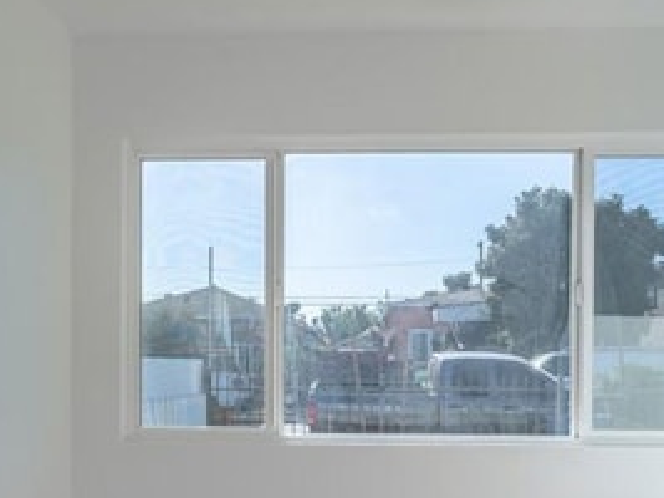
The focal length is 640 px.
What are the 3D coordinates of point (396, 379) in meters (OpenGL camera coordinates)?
(0.29, -0.58, -2.69)

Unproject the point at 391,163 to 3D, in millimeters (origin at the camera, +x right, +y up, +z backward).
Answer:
(274, 344, -2837)

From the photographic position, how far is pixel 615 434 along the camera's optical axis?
98.5 inches

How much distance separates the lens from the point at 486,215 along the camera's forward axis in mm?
2752

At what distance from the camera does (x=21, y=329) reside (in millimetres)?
2385

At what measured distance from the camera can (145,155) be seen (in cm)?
296

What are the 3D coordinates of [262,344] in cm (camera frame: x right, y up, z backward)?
(-29, -44, -278)

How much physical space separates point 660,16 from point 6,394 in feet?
9.29

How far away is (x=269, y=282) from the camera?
111 inches

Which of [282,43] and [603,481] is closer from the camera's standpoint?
[603,481]

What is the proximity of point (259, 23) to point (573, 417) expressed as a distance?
6.80 ft

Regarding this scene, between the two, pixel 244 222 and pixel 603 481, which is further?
pixel 244 222

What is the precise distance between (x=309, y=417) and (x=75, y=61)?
5.89ft

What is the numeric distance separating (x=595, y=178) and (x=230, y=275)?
1630mm

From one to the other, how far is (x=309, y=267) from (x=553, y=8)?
1.40 m

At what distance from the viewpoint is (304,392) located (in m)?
2.73

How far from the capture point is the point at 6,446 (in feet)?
7.32

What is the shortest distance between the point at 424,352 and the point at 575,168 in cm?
102

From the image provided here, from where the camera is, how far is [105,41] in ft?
9.70

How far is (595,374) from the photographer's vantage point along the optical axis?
2.57 meters
